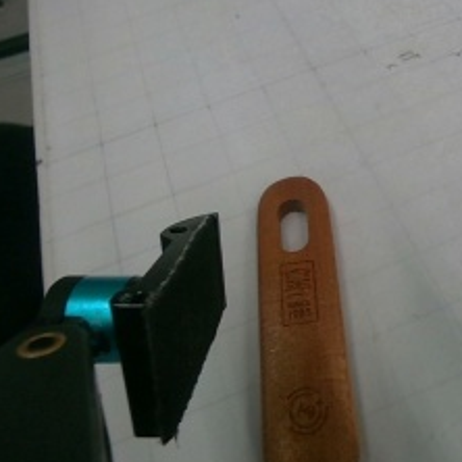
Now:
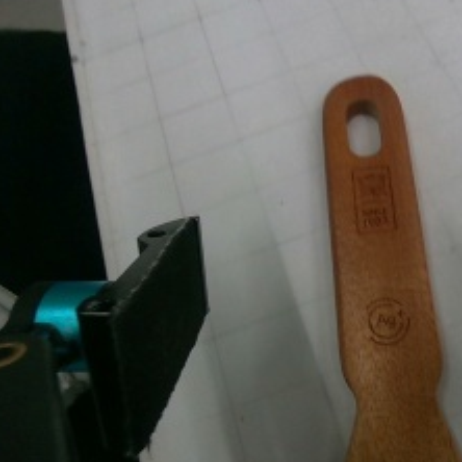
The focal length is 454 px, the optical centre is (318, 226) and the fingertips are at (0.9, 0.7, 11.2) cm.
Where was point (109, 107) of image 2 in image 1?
[66, 206]
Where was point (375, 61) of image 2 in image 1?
[309, 162]
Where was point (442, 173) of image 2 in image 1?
[365, 265]
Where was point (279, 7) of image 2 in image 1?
[226, 115]
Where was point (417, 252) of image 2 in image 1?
[336, 342]
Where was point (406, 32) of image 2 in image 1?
[337, 136]
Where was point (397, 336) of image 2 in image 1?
[315, 426]
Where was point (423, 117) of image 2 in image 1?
[350, 213]
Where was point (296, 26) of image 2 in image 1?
[240, 132]
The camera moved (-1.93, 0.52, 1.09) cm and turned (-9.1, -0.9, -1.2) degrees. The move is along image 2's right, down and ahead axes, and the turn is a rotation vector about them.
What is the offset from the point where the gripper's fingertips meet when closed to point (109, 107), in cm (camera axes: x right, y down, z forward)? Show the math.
Same point in image 1: (66, 206)
Lens distortion: small
Without the rotation = (66, 206) rotated by (9.1, 0.9, 1.2) degrees = (71, 128)
Shift in x = 71 − 109 = -38 px
Pixels from centre = 71 − 318 = -247 px
Depth = (focal length × move right − pixels from centre × move ahead) / shift = (454 × (-1.93) − (-247) × 1.09) / (-38) = (-876.22 − (-269.23)) / (-38) = -606.99 / (-38) = 16.0 cm
Right of the camera = (x − centre x) × depth / focal length = (109 − 318) × 16.0 / 454 = -7.4 cm
Down from the camera = (y − centre y) × depth / focal length = (107 − 226) × 16.0 / 454 = -4.2 cm
Offset = (right, down, depth) − fingertips = (-7.4, -4.2, 16.0) − (0.9, 0.7, 11.2) = (-8.3, -4.9, 4.8) cm
Would closing now pinch that exact spot? no
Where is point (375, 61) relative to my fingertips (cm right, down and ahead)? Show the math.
Same point in image 1: (309, 162)
Lens distortion: small
Without the rotation = (309, 162) rotated by (9.1, 0.9, 1.2) degrees = (318, 86)
Shift in x = 318 − 375 = -57 px
Pixels from centre = 318 − 318 = 0 px
Depth = (focal length × move right − pixels from centre × move ahead) / shift = (454 × (-1.93) − 0 × 1.09) / (-57) = (-876.22 − 0) / (-57) = -876.22 / (-57) = 15.4 cm
Right of the camera = (x − centre x) × depth / focal length = (375 − 318) × 15.4 / 454 = 1.9 cm
Down from the camera = (y − centre y) × depth / focal length = (61 − 226) × 15.4 / 454 = -5.6 cm
Offset = (right, down, depth) − fingertips = (1.9, -5.6, 15.4) − (0.9, 0.7, 11.2) = (1.0, -6.3, 4.2) cm
Would closing now pinch that exact spot? no
